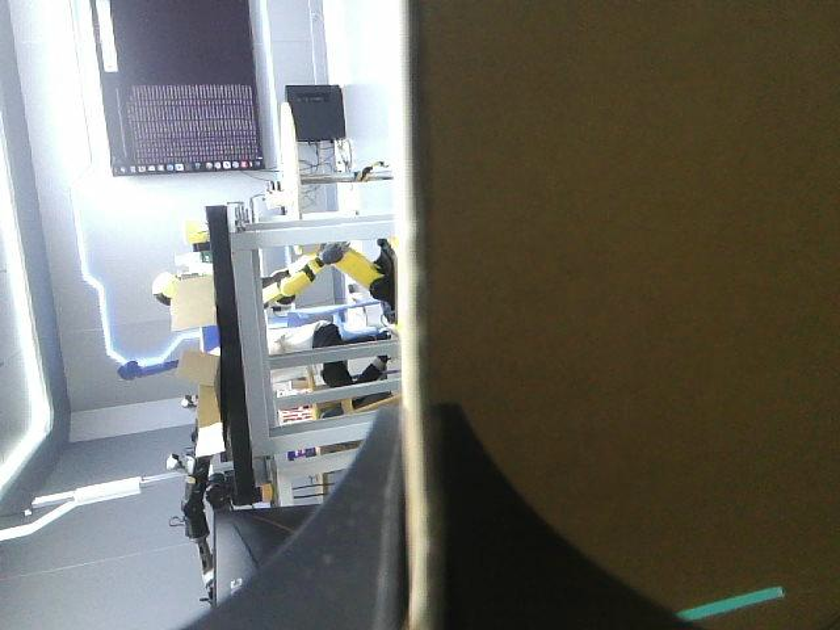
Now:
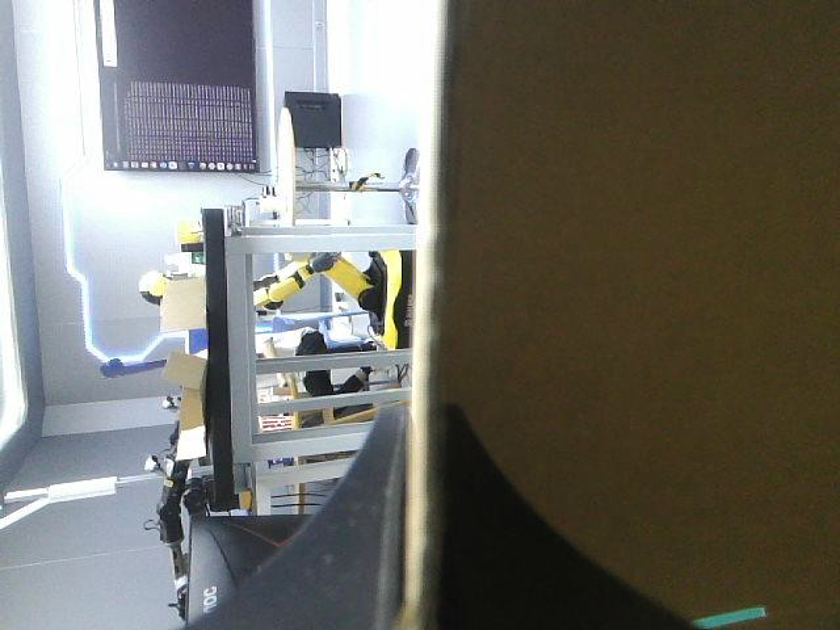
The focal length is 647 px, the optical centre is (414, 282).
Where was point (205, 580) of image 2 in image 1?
[230, 573]
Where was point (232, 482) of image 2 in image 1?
[253, 475]
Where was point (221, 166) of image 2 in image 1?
[227, 164]
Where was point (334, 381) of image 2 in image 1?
[351, 371]
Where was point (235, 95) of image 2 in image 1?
[236, 92]
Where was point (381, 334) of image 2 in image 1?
[394, 322]
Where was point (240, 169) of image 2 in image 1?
[246, 167]
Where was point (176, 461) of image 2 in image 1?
[196, 458]
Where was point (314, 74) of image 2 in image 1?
[313, 66]
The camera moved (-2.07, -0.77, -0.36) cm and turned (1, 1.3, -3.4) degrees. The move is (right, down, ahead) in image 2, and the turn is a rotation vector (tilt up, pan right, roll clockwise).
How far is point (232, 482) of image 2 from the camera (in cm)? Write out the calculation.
In image 1: (253, 475)
Lens distortion: small
Corrected for the turn = (253, 475) rotated by (-1, -1.3, 3.4) degrees = (225, 478)
Shift in x = 225 − 232 = -7 px, too small to triangulate
Depth ≈ 178.4 cm
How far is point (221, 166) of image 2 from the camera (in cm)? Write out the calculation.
In image 1: (227, 164)
Lens distortion: small
Corrected for the turn = (227, 164) rotated by (-1, -1.3, 3.4) degrees = (219, 164)
Shift in x = 219 − 221 = -2 px, too small to triangulate
Depth ≈ 524.7 cm
